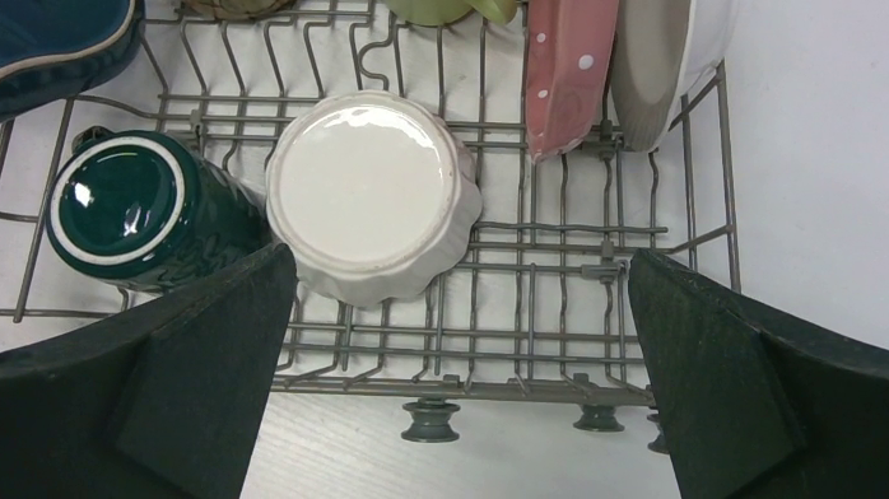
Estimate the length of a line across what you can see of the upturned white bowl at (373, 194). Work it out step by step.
Physical size ≈ 13.1 cm
Edges: (348, 94), (397, 300)
Size in the image = √((397 − 348)² + (300 − 94)²) = 212 px
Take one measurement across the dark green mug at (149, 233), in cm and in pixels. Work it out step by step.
Physical size ≈ 7.9 cm
Edges: (123, 289), (189, 152)
Size in the image = √((189 − 123)² + (289 − 152)²) = 152 px
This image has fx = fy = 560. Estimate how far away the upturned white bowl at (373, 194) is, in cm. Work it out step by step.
Distance from the camera = focal length × physical size ÷ size in the image = 560 × 13.1 ÷ 212 = 34.6 cm
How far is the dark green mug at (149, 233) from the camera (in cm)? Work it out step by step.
Distance from the camera = focal length × physical size ÷ size in the image = 560 × 7.9 ÷ 152 = 29.1 cm
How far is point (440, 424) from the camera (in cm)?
27.0
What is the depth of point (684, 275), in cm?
11.9
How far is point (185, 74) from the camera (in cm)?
40.5
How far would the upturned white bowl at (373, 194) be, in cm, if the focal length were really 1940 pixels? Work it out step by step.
Distance from the camera = focal length × physical size ÷ size in the image = 1940 × 13.1 ÷ 212 = 119.9 cm
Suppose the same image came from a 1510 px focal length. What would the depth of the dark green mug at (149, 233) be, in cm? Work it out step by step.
Distance from the camera = focal length × physical size ÷ size in the image = 1510 × 7.9 ÷ 152 = 78.5 cm
